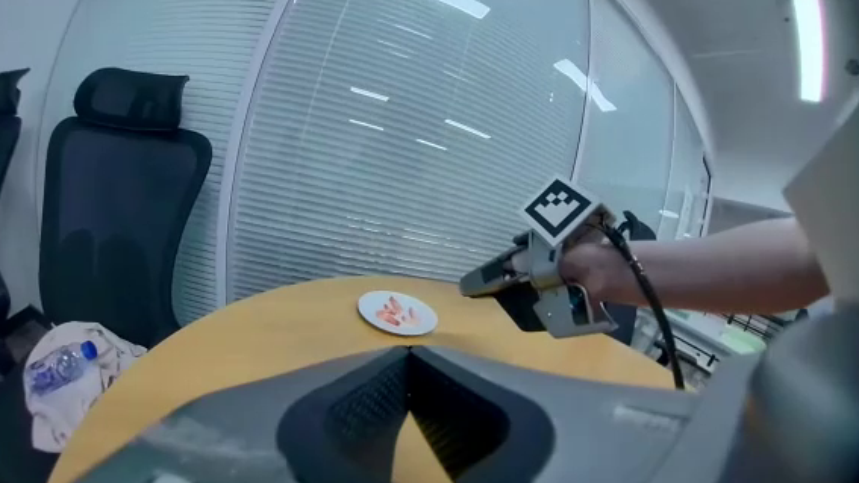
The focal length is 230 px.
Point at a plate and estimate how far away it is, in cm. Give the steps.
Pixel: (397, 312)
Edge pixels: (358, 300), (435, 326)
Apparent size = √((435 − 358)² + (326 − 300)²) = 81 px
Real size ≈ 15.6 cm
Depth = focal length × real size / apparent size = 230 × 15.6 / 81 = 44.3 cm
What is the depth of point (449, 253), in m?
0.712
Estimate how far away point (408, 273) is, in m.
0.698
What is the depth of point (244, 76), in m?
0.460
